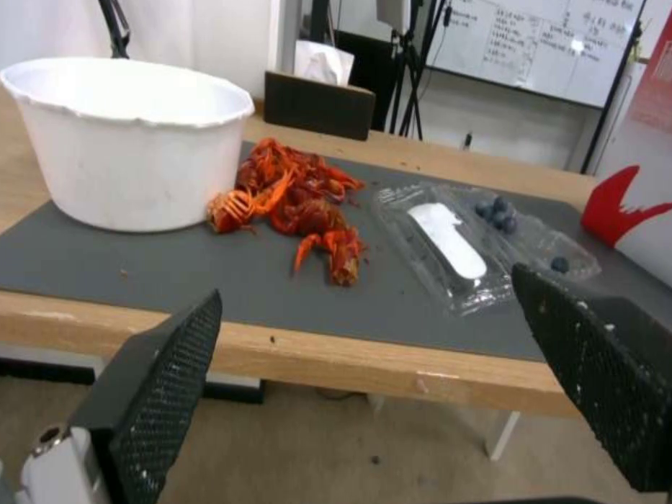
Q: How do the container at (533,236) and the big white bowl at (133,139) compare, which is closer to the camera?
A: The big white bowl
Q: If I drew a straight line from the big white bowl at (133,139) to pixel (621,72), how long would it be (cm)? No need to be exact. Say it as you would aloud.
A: Three hundred fifty-three centimetres
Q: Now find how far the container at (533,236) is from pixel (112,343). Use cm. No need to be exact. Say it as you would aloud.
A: Forty-nine centimetres
